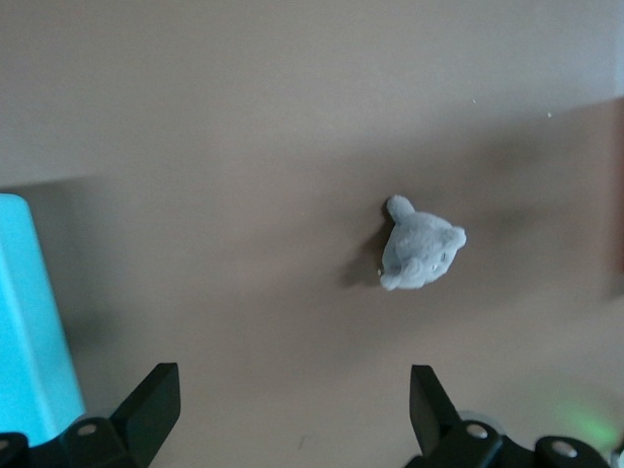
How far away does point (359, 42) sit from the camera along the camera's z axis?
0.44 m

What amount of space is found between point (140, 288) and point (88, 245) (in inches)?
2.53

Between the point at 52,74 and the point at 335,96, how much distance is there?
0.899 feet

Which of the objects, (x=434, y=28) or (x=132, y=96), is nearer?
(x=132, y=96)

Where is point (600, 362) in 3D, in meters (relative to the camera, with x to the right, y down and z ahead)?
(0.510, 0.227, 0.676)

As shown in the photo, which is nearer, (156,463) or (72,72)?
(72,72)

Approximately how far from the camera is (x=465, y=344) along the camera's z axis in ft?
1.85

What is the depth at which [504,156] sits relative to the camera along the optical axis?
1.746 feet

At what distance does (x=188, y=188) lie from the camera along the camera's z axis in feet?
1.34

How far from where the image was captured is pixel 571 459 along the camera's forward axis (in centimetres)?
9.0

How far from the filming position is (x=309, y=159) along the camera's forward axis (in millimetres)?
444

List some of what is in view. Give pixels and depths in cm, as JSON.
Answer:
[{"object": "plush toy", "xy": [421, 252], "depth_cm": 42.0}]

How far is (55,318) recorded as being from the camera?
36.3 cm

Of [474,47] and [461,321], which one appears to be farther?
[461,321]

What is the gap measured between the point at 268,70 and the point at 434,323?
38.6 centimetres

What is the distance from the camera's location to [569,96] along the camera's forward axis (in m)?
0.55

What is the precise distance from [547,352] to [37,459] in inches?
27.79

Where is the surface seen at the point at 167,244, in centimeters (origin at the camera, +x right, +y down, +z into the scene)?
(-14.9, 1.1, 40.8)
